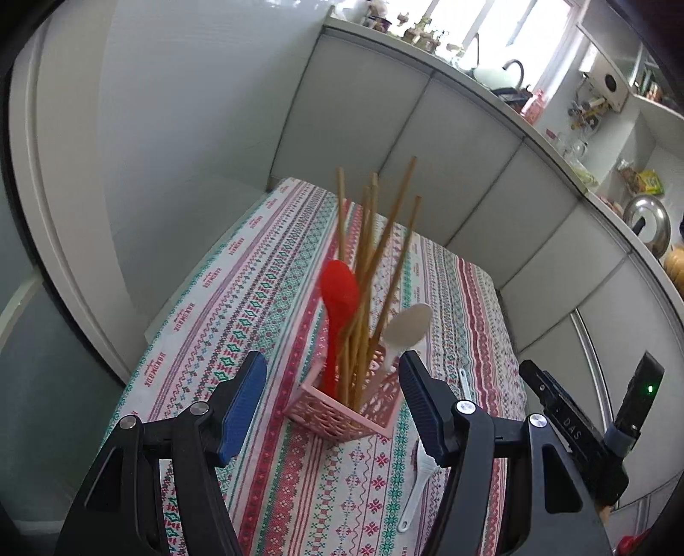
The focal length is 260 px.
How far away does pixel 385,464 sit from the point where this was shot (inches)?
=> 9.7 in.
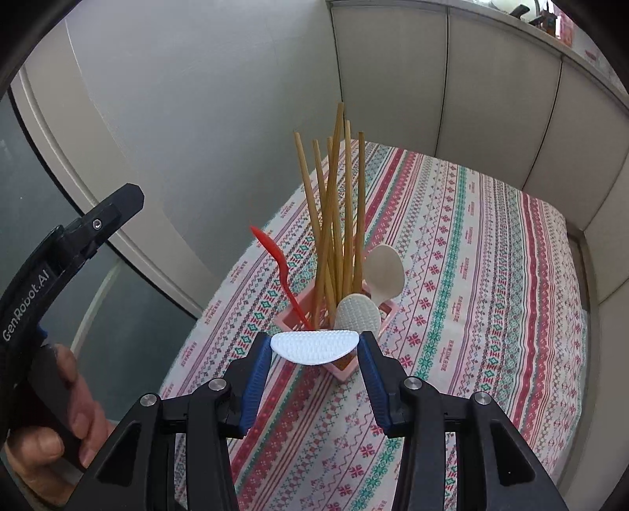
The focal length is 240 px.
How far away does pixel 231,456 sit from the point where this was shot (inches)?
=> 8.8 in.
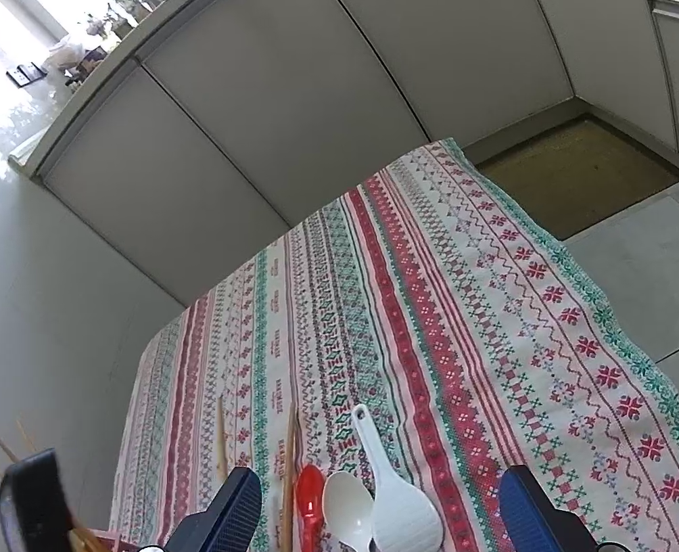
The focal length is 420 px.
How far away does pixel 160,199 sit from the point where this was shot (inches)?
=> 38.2 in.
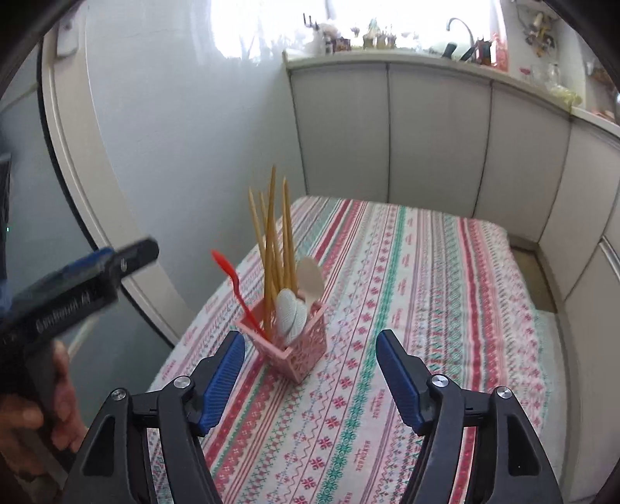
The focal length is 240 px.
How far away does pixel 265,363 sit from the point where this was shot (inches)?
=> 12.8 in.
